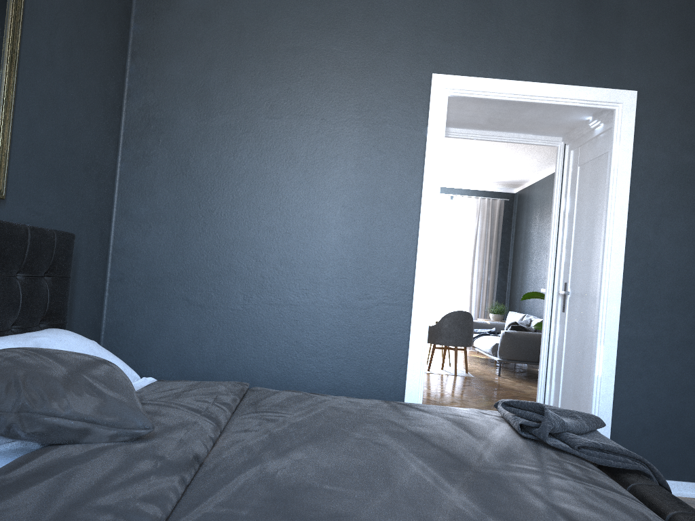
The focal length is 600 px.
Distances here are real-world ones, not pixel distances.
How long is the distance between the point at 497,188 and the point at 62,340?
9.89m

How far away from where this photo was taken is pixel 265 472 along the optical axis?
1.33m

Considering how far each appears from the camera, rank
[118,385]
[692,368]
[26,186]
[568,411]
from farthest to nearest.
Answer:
[692,368] → [26,186] → [568,411] → [118,385]

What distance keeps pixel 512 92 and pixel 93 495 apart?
121 inches

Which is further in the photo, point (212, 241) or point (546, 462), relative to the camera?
point (212, 241)

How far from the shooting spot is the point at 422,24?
11.4ft

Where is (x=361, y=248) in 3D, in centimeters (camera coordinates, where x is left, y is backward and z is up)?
(-8, -346, 12)

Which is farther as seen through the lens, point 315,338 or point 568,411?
point 315,338

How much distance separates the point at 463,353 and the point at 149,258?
7536 mm

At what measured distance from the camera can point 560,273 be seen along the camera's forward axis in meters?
4.32

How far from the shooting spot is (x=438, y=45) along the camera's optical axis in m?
3.48

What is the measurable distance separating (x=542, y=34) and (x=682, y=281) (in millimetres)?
1634

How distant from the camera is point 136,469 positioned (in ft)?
4.07

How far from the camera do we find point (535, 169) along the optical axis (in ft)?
30.2

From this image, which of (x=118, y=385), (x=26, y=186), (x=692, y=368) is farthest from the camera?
(x=692, y=368)

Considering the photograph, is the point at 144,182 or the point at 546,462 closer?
the point at 546,462

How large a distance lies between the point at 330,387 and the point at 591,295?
1.75 metres

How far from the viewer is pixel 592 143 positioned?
13.0 ft

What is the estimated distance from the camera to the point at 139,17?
349 cm

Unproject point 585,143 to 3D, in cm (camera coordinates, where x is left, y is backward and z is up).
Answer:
(-162, -409, 86)

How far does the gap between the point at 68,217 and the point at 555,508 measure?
2.57 metres

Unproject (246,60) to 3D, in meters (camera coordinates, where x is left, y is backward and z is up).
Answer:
(0.59, -3.48, 1.22)

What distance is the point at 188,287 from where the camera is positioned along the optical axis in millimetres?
3456
